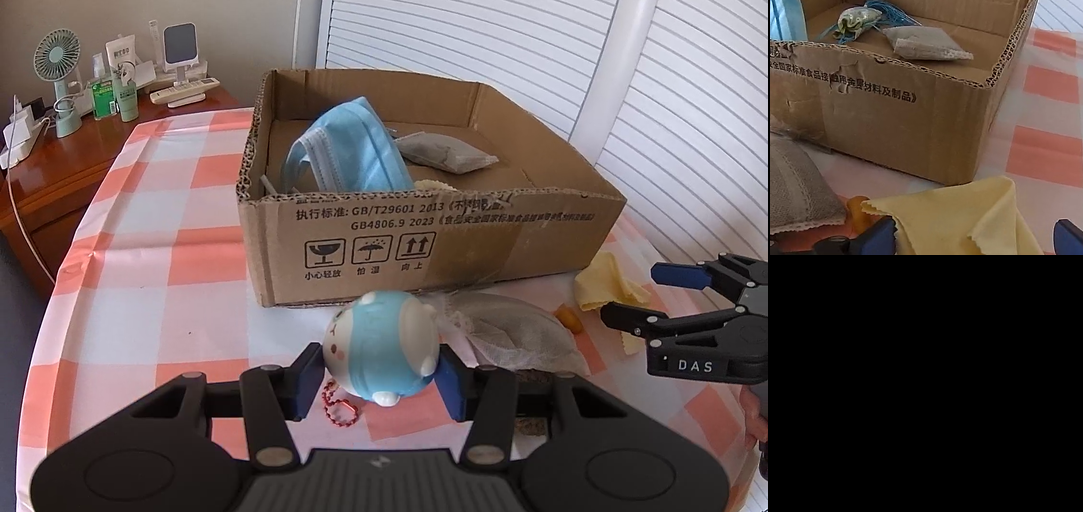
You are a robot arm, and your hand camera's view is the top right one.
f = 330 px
Of pixel column 956, row 96 and the grey sachet seen at column 929, row 46, the one farther from the camera is the grey sachet seen at column 929, row 46.
The z-distance from the camera to the cardboard box seen at column 917, row 91 is 17 cm.
From where the picture was taken, the checked table seen at column 1078, row 127 is about 26 cm away.
The yellow cloth seen at column 971, row 252 sits 15 cm from the camera.
From where the picture was taken, the blue face mask seen at column 770, row 8 is about 23 cm away.
